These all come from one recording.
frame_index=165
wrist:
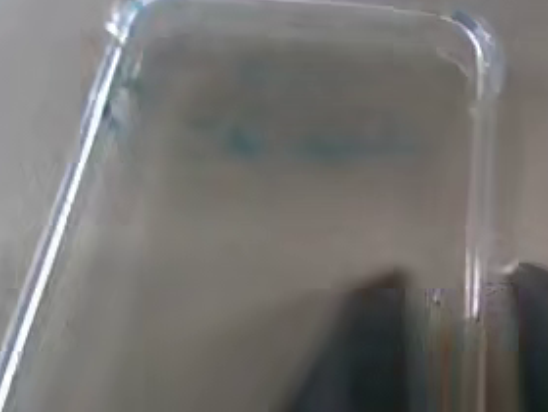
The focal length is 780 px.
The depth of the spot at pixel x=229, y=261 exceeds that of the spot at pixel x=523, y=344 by 2.4 centimetres.
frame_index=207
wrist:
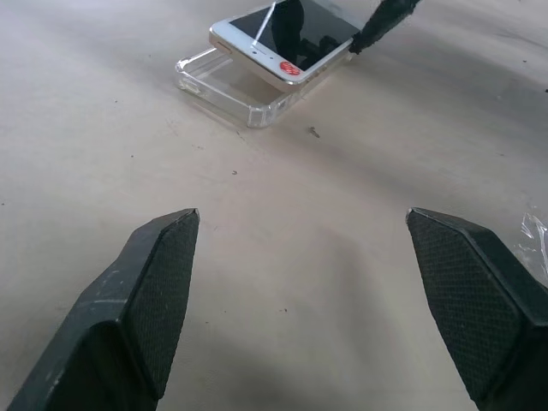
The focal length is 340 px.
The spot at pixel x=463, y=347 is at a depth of 7.3 centimetres.
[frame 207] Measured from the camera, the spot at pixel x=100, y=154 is 13.5 centimetres away.
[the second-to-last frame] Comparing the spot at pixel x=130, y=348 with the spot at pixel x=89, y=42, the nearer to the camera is the spot at pixel x=130, y=348.
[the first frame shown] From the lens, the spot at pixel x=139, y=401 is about 9.8 centimetres away.
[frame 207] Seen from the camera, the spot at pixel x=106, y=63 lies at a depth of 17.5 centimetres.
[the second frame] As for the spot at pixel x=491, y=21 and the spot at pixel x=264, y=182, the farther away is the spot at pixel x=491, y=21.
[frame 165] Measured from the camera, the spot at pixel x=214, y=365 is 9.9 centimetres away.
